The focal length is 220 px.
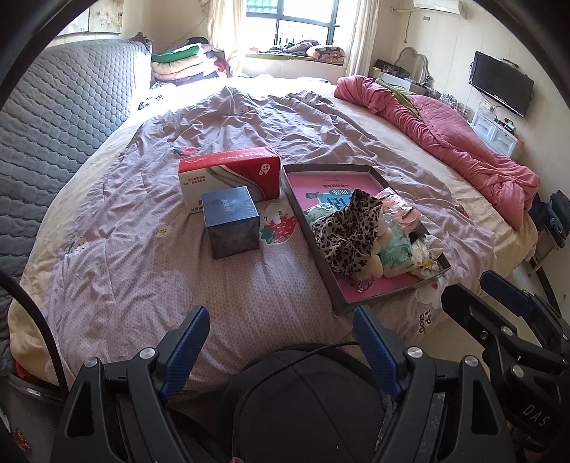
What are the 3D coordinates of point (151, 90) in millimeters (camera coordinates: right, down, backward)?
(-923, -1122, -1025)

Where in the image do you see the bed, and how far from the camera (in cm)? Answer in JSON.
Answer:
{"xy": [249, 296], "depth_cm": 28.0}

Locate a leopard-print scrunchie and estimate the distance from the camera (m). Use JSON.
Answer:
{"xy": [347, 232], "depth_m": 0.286}

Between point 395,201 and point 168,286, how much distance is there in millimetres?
366

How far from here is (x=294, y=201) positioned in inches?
14.29

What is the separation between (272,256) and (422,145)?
882 millimetres

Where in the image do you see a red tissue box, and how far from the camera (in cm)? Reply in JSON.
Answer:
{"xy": [232, 171], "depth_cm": 34.1}

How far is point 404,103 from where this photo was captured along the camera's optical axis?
0.86 meters

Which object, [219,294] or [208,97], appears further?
[208,97]

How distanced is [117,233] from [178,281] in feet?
0.55

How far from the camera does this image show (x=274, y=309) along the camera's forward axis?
27.4 cm

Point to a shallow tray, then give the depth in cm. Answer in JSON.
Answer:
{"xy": [371, 171], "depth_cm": 46.8}

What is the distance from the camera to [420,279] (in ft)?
1.00

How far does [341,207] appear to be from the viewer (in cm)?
39.5

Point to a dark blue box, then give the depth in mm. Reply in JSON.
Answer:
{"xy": [232, 221], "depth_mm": 280}

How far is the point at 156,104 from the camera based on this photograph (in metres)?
0.87

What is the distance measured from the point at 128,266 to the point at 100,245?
0.10 meters

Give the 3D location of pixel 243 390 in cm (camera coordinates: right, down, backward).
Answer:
(-4.2, 14.8, -19.2)

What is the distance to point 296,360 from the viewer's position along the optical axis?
0.21 m

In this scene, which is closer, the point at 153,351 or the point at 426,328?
the point at 153,351

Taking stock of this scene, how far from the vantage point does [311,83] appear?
1363 millimetres

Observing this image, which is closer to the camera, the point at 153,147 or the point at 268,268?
the point at 268,268

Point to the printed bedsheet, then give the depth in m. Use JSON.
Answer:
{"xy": [426, 322], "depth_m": 0.307}
